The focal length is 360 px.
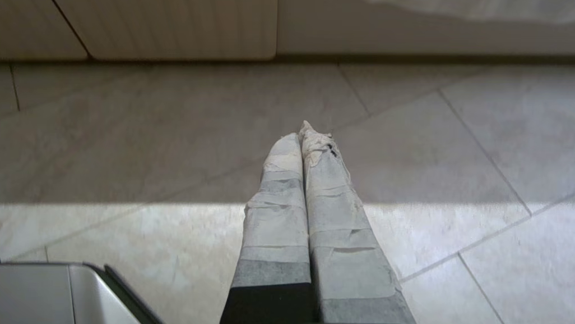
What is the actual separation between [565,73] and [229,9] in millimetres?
845

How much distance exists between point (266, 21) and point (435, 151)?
0.46 m

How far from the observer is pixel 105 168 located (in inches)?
29.76

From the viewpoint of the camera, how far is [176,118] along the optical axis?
81.7cm

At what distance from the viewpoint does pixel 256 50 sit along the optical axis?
80.0 cm

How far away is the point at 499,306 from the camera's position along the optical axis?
68.1cm

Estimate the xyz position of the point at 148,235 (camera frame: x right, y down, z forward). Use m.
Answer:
(-0.276, 0.146, 0.700)

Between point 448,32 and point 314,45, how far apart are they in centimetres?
29.1

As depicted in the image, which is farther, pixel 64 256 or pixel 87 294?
pixel 64 256

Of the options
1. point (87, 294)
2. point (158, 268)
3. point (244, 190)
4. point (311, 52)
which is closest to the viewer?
point (87, 294)

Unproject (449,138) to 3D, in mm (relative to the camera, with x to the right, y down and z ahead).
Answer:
(365, -53, 827)

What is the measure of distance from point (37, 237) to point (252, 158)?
18.12 inches

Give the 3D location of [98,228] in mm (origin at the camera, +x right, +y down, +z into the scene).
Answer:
(-380, 133, 700)

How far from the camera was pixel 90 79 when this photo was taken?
0.85 metres

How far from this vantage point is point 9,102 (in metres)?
0.81

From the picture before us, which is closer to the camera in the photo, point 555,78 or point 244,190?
point 244,190

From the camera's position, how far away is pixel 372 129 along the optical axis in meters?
0.82

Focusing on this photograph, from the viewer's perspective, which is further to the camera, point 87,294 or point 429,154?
point 429,154

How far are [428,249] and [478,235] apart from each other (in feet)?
0.36

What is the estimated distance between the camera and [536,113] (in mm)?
868

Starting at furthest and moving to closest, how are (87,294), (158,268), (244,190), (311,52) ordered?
(311,52), (244,190), (158,268), (87,294)

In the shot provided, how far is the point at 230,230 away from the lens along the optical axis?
712 mm

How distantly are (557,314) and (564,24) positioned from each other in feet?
1.93
